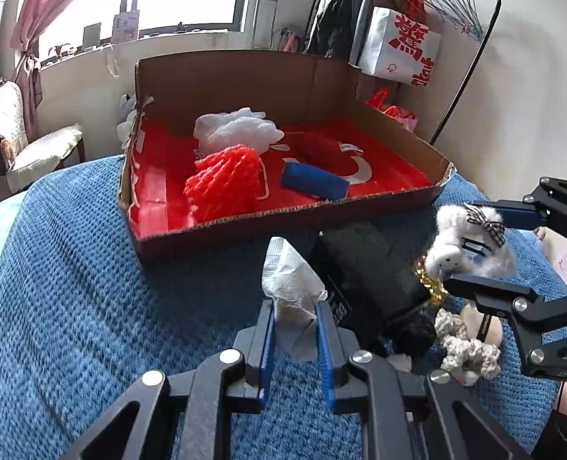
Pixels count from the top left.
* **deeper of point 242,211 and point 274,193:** point 274,193
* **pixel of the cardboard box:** 252,82
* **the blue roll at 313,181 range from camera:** 11 inches
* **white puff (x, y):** 235,128
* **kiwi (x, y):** can't see any kiwi
